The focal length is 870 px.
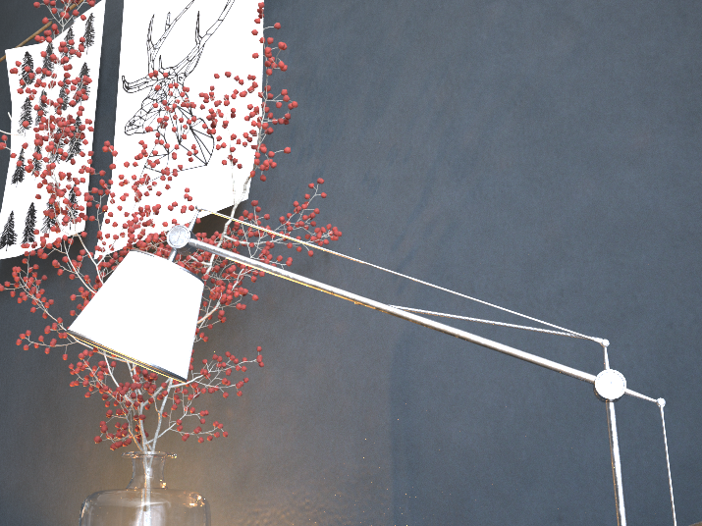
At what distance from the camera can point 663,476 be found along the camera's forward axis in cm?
97

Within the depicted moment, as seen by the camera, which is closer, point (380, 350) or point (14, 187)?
point (380, 350)

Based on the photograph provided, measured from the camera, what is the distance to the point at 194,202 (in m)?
1.49

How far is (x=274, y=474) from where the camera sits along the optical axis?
1381 millimetres

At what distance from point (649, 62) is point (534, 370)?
0.41 m

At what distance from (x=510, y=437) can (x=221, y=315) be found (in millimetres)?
411

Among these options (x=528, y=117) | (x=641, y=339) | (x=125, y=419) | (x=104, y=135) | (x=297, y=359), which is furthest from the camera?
(x=104, y=135)

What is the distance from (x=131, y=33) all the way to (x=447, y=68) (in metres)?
0.81

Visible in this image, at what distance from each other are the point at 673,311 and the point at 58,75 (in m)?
1.55

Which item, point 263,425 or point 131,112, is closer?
point 263,425

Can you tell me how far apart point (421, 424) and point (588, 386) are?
0.25 metres

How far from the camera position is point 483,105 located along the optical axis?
1259 millimetres

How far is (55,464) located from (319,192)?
893 millimetres

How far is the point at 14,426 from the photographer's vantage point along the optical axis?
201 centimetres

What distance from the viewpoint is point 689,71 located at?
1058 millimetres

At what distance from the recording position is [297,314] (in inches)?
56.2

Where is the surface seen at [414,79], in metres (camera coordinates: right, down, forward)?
(0.10, -0.28, 1.36)

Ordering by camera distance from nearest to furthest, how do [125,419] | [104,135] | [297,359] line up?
[297,359], [125,419], [104,135]

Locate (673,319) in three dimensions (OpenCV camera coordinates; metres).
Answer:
(0.36, 0.06, 1.00)

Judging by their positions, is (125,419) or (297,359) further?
(125,419)

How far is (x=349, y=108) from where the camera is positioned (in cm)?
145

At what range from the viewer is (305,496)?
52.1 inches

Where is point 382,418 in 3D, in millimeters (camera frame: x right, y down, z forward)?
(45, 225, 1256)
